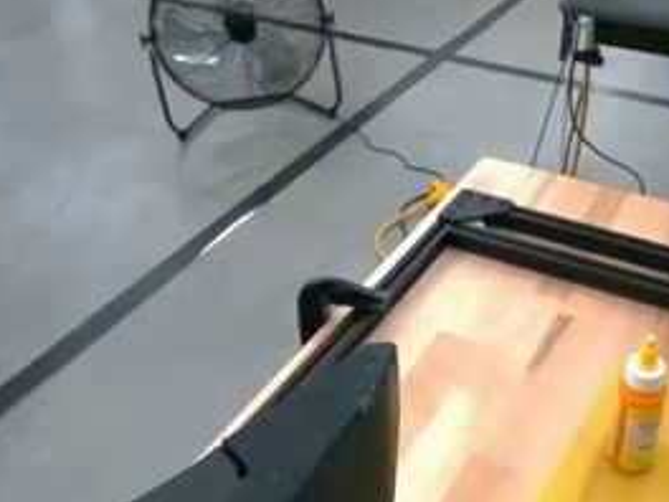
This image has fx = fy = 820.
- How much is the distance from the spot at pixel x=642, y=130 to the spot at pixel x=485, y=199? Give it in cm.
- About 202.8 centimeters.
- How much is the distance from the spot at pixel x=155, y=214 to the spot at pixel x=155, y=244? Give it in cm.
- About 16.3 centimeters.
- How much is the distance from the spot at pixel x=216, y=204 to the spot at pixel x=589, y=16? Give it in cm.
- About 171.8 centimeters.
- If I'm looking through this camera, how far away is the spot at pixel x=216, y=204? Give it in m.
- I'd say 2.558 meters.
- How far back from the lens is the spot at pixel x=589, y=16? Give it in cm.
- The camera is 97.4 centimeters from the spot at pixel x=589, y=16.
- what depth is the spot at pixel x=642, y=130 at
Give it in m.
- I'd estimate 2.659 meters.
